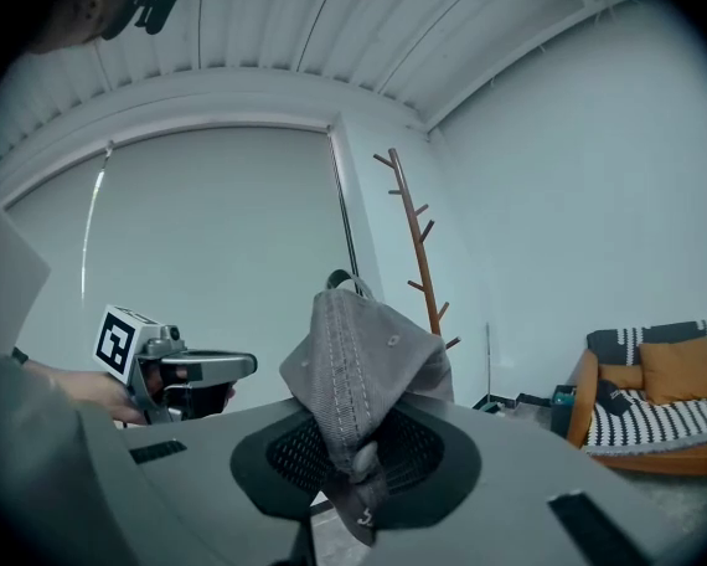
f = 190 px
Tell me which of the surface at [277, 412] and the surface at [419, 159] sits nearer to the lens.
the surface at [277, 412]
I want to know how far the surface at [252, 170] is from the surface at [277, 412]. In metres, please.
about 1.359 m
Depth comparison between the surface at [392, 395] and the surface at [252, 170]: which is farther?
the surface at [252, 170]
The surface at [419, 159] and the surface at [287, 145]: distance? In metres, please.
about 1.044 m
How far from the camera would you say the surface at [287, 145] is? In metres, please.
about 1.126 m
what is distance of the surface at [319, 230] to the camera
In metres, please.
about 1.143 m
